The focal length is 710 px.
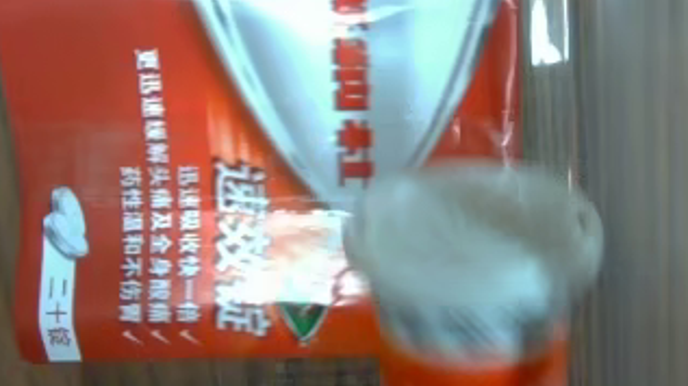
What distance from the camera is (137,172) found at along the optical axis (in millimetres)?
124

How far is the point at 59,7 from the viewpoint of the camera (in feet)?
0.396

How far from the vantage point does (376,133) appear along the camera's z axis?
0.114m

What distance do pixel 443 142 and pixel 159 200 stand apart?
0.160 ft

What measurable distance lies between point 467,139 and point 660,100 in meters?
0.056

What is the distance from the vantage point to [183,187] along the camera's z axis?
0.123 meters

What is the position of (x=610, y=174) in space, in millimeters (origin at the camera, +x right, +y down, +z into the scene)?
(56, -4, 143)

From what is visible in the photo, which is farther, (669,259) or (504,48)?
(669,259)

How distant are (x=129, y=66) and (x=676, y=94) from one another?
10.5cm

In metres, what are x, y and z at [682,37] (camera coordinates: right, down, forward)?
(0.070, -0.032, 0.137)

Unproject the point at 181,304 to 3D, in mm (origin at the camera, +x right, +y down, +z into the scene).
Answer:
(-27, 19, 124)

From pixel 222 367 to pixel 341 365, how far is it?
2.7 centimetres

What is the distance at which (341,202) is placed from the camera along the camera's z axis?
11.7 cm

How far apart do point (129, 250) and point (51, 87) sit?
0.029m

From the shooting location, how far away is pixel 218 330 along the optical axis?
0.123m

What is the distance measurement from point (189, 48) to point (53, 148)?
0.029 m

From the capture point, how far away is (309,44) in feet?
0.375

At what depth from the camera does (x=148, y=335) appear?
0.125 metres

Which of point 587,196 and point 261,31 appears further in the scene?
point 587,196

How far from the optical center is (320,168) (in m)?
0.117

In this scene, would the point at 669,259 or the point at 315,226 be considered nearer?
the point at 315,226
